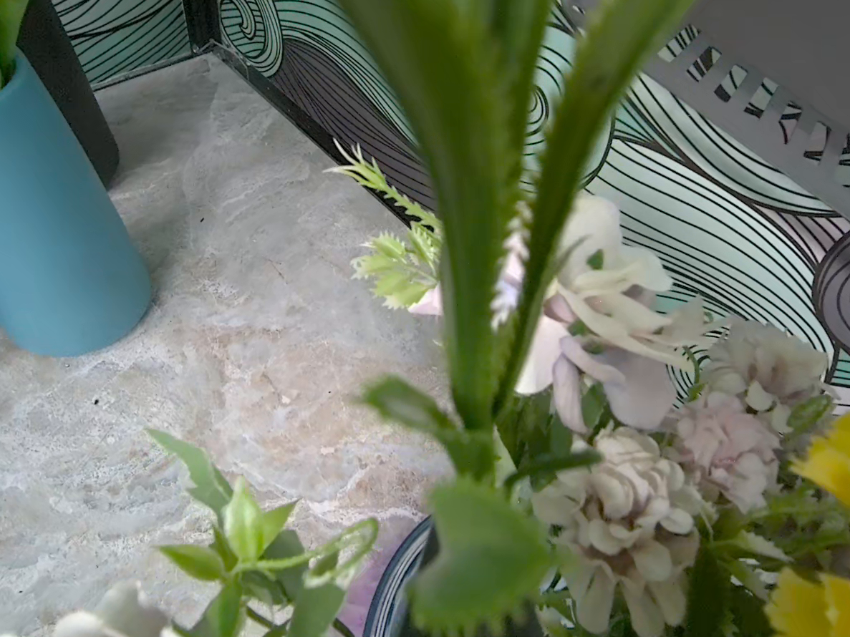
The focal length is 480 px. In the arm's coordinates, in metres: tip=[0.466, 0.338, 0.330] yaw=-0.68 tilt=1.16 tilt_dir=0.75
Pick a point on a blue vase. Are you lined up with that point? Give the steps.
Blue vase: at (4, 220)
Going straight down, the gripper lands at: (319, 633)
Gap right in the picture ≈ -0.228 m
Gap up in the picture ≈ 0.173 m
Picture right, in the arm's axes = (cos(yaw), sin(yaw)) = (cos(-0.68), sin(-0.68)) = (0.778, -0.629)
Picture up, in the arm's axes = (-sin(yaw), cos(yaw)) = (0.629, 0.778)
Move = gap right × picture right + gap up × picture up = -0.228 × (0.778, -0.629) + 0.173 × (0.629, 0.778) = (-0.069, 0.278) m
Target = tip + move = (0.466, 0.338) + (-0.069, 0.278) = (0.397, 0.616) m
Length of the move = √((-0.069)² + 0.278²) = 0.286 m
Lined up (within 0.02 m)? 0.286 ≥ 0.02, so no
